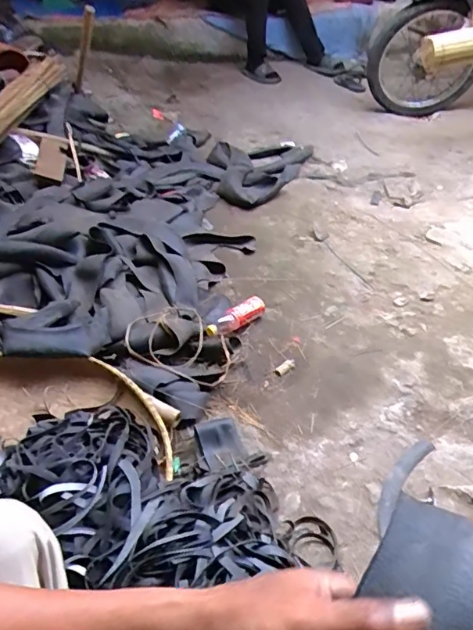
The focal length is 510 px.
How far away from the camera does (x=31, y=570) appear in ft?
1.267

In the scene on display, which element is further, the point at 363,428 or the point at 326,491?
the point at 363,428

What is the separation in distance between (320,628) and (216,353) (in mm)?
968

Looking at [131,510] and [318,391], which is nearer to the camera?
[131,510]

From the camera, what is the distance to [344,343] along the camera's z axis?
4.246 feet

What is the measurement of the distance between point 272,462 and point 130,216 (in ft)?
2.866

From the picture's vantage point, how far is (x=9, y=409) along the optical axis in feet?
3.242

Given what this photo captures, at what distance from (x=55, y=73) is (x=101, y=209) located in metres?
0.591

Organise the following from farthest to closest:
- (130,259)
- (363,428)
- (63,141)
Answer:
(63,141), (130,259), (363,428)

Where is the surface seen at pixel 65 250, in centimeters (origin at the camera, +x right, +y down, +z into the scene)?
(-42.7, -16.1, 127.0)

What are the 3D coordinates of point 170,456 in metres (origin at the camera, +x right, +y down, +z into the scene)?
(-0.126, 0.269, 0.966)

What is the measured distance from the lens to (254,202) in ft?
5.872

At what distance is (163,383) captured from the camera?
3.670 ft

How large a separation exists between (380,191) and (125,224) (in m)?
0.959

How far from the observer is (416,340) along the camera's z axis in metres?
1.306

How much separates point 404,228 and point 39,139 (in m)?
1.171

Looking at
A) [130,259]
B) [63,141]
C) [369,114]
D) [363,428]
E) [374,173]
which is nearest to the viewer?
[363,428]

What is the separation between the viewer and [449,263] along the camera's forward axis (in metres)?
1.534

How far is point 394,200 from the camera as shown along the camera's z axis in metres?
1.824

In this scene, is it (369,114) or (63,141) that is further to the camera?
(369,114)

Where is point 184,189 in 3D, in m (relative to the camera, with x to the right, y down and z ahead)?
(-0.179, -0.429, 1.742)

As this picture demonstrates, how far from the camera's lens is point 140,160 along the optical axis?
1759 mm

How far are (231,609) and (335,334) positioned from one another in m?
1.077
